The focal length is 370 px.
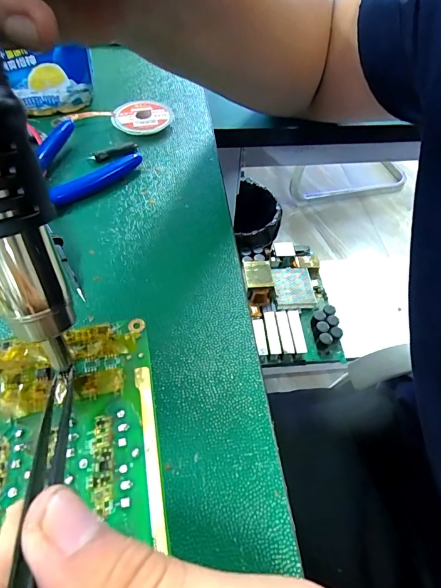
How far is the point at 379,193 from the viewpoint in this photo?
5.072ft

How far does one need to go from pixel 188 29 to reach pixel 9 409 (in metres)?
0.202

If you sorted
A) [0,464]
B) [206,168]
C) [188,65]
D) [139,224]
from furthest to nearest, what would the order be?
[206,168]
[139,224]
[188,65]
[0,464]

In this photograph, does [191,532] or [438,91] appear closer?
[191,532]

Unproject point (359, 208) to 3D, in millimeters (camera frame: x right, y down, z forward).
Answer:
(568, -349, 1507)

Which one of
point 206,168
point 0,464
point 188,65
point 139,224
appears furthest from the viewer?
point 206,168

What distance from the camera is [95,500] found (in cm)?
12.5

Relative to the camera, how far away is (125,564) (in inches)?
2.79

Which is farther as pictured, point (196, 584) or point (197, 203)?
point (197, 203)

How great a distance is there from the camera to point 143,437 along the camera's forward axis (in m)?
0.138

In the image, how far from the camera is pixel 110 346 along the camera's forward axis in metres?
0.160

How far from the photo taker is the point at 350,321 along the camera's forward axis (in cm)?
130.8

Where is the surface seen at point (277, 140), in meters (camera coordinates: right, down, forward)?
(0.057, -0.154, 0.369)

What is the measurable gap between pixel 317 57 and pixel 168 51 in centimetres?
15.3

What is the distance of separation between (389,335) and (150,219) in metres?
1.168

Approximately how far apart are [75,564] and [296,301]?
34.21 inches

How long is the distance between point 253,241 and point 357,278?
0.563 meters

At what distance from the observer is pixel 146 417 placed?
0.142 m

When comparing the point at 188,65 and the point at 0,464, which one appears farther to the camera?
the point at 188,65

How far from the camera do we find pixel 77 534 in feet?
0.240

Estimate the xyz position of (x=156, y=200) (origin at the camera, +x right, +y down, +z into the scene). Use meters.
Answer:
(-0.048, -0.069, 0.273)

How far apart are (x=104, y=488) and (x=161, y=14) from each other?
0.664ft

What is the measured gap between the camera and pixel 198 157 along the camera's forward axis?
0.307 m
